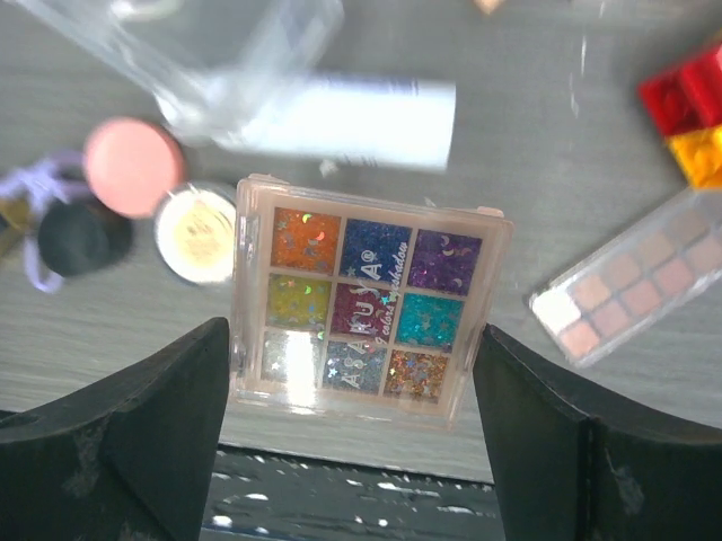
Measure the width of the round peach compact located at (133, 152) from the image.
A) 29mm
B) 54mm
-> B
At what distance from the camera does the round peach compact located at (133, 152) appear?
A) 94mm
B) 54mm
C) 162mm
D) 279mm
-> D
